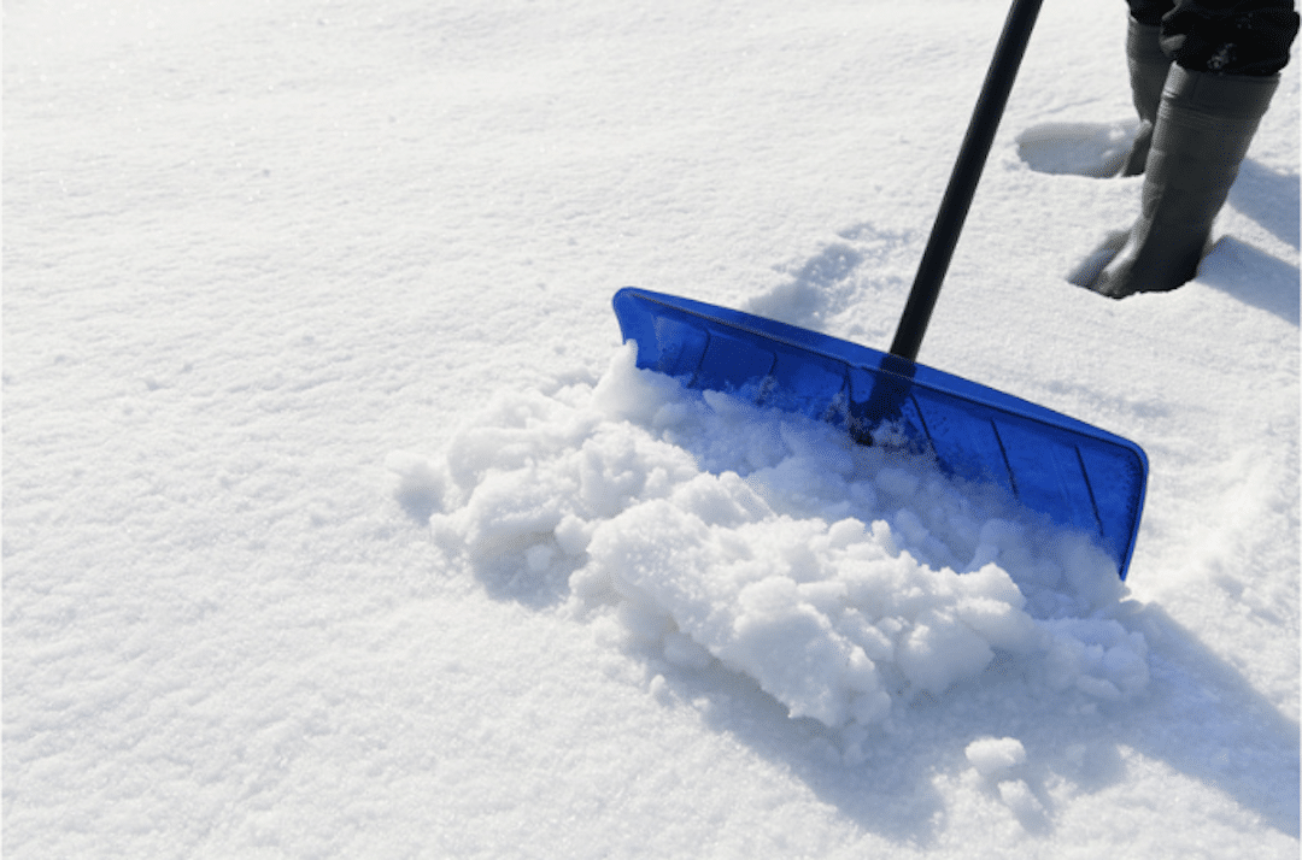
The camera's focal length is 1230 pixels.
Q1. Ignore everything else; how wide is the black rubber boot near (1188,177) (feet)?
A1. 0.3 feet

Q2. Measure longest side of the pile of pushed snow near (769,549). (Unit: feet)
A2. 2.3 feet

Q3. What's the real length of the shovel blade, longest dimension (feet)?
A3. 1.8 feet

Q4. the footprint in snow near (1077,147) vs the black rubber boot near (1188,177), which is further away
A4. the footprint in snow

